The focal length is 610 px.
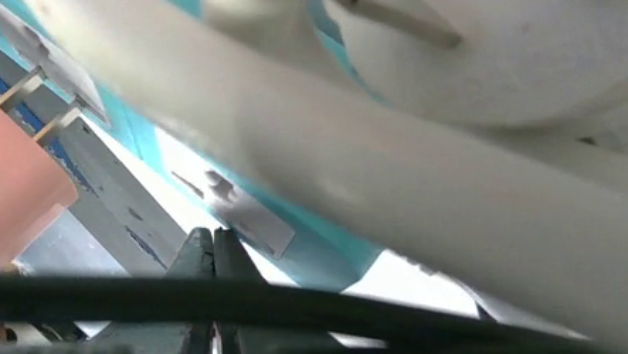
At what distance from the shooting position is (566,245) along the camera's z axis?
5.8 cm

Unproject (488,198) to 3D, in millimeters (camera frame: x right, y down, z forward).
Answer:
(15, 2, 58)

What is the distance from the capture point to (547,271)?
5.8cm

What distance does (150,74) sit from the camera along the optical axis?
0.198 ft

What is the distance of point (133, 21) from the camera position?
0.061 m

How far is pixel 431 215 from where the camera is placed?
2.30 inches

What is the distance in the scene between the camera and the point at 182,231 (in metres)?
0.261

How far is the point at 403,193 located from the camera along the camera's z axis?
0.059 meters

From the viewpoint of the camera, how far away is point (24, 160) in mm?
122

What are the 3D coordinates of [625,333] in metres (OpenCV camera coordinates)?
(0.027, 0.014, 0.058)

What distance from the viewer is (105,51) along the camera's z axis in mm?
61
